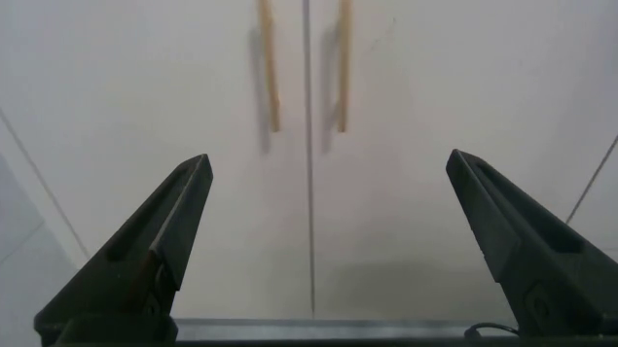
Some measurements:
Q: Depth difference? the cupboard doors at <172, 115> vs. pixel <211, 27>. [centimeters] Answer in JSON.
A: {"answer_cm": 5.8}
Q: Depth difference? pixel <53, 262> vs. pixel <476, 74>. [centimeters] Answer in JSON.
A: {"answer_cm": 14.8}
Q: Depth difference? pixel <463, 244> vs. pixel <419, 77>. [centimeters] Answer in JSON.
A: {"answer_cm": 17.0}
Q: Could you tell me how far apart the cupboard doors at <172, 115> and pixel <463, 244> really are, in centimeters? Answer in JSON.
A: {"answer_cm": 49.9}
Q: distance from camera to pixel <419, 25>, in centimeters? Answer in JSON.
A: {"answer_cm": 33.6}
Q: Along the viewing direction, how far away is pixel <545, 88>, in centimeters? Answer in JSON.
A: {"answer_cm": 38.0}
